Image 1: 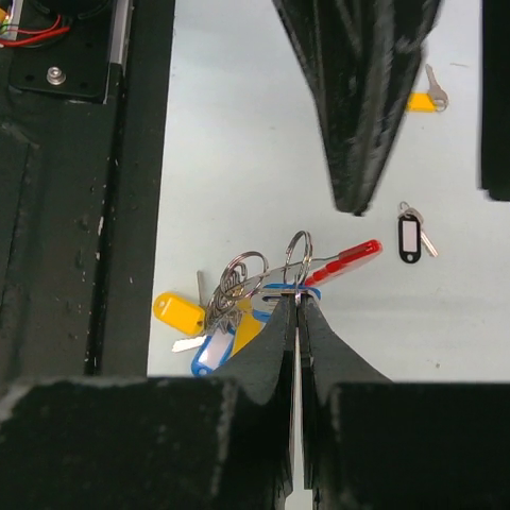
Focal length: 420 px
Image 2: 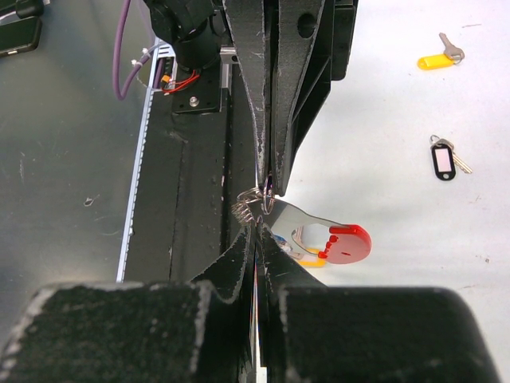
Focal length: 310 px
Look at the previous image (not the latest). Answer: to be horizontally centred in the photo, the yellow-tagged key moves right.
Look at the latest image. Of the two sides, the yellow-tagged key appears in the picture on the right.
